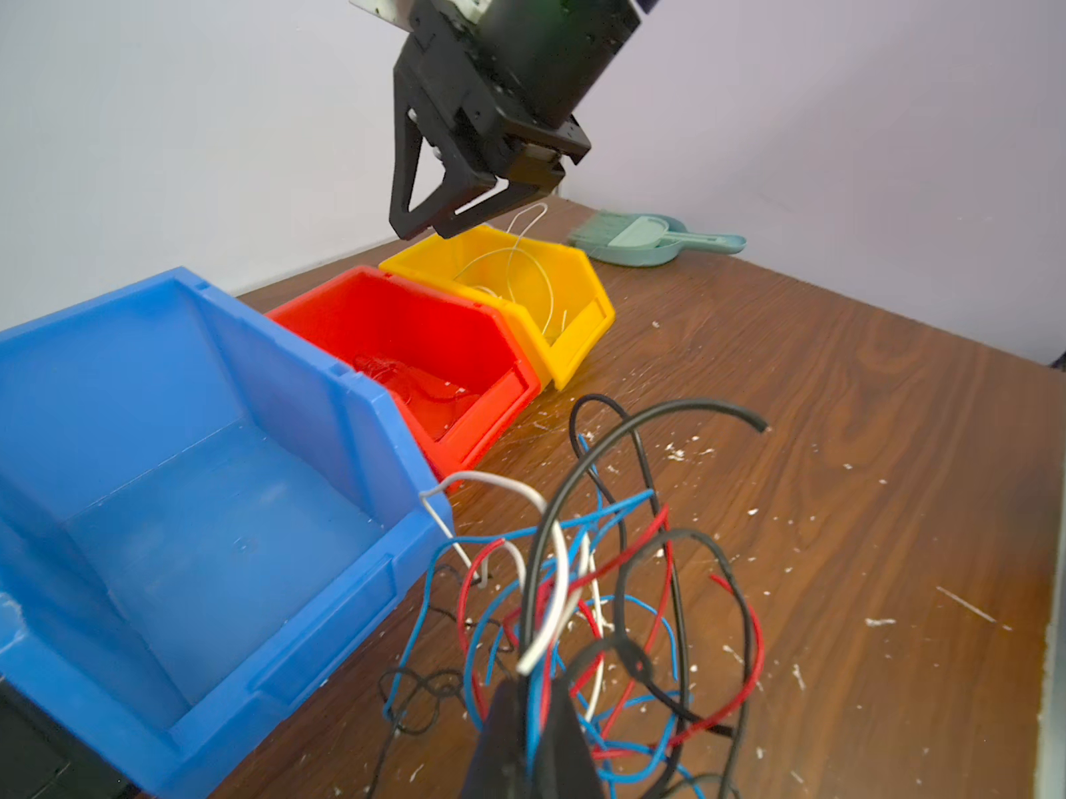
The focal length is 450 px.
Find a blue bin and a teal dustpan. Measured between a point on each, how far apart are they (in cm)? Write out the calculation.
Blue bin: pixel (163, 481), depth: about 31.6 cm
Teal dustpan: pixel (629, 240), depth: about 57.9 cm
Difference in the image plane: about 47.2 cm
Depth difference = 57.9 - 31.6 = 26.3 cm
Distance = sqrt(difference in the image plane^2 + depth difference^2) = sqrt(47.2^2 + 26.3^2) = 54.0 cm
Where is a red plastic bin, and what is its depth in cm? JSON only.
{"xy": [421, 339], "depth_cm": 39.4}
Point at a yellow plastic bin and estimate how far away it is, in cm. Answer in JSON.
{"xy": [474, 267], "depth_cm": 47.3}
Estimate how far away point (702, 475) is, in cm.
33.4
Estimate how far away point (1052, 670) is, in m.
0.249
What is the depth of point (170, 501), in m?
0.304
